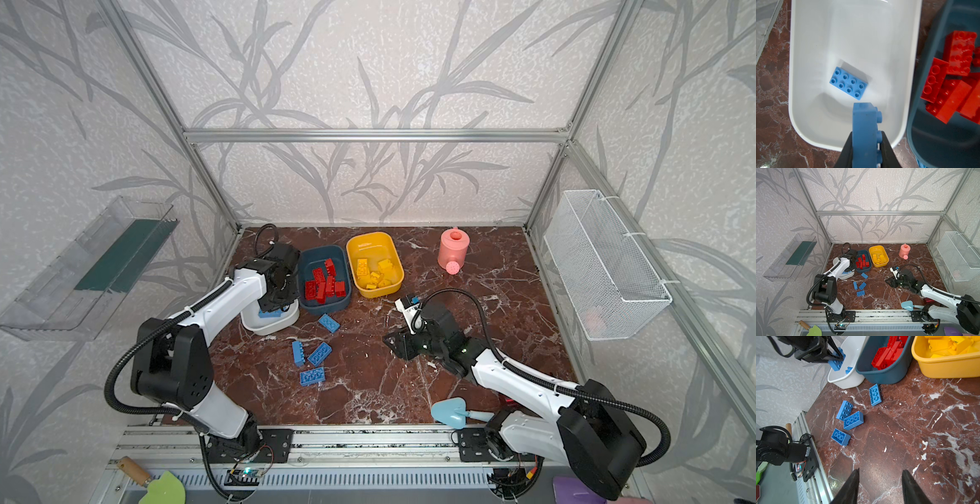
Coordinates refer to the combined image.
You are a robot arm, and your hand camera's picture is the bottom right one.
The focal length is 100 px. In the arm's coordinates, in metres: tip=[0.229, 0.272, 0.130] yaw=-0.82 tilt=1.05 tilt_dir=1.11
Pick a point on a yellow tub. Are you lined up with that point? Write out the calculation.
Yellow tub: pixel (968, 367)
Spot straight below the gripper: (910, 473)
Gap right in the picture ≈ 0.130 m
Gap up in the picture ≈ 0.147 m
Picture right, in the arm's axes = (cos(yaw), sin(yaw)) = (cos(-0.82), sin(-0.82)) = (0.682, -0.731)
Picture up, in the arm's axes = (-sin(yaw), cos(yaw)) = (0.731, 0.682)
Move = gap right · picture right + gap up · picture up = 0.130 · (0.682, -0.731) + 0.147 · (0.731, 0.682) = (0.196, 0.005) m
New position = tip + move = (0.229, 0.272) + (0.196, 0.005) = (0.425, 0.277) m
Distance to move = √(0.196² + 0.005²) = 0.196 m
Lined up (within 0.02 m)? 0.196 ≥ 0.02, so no
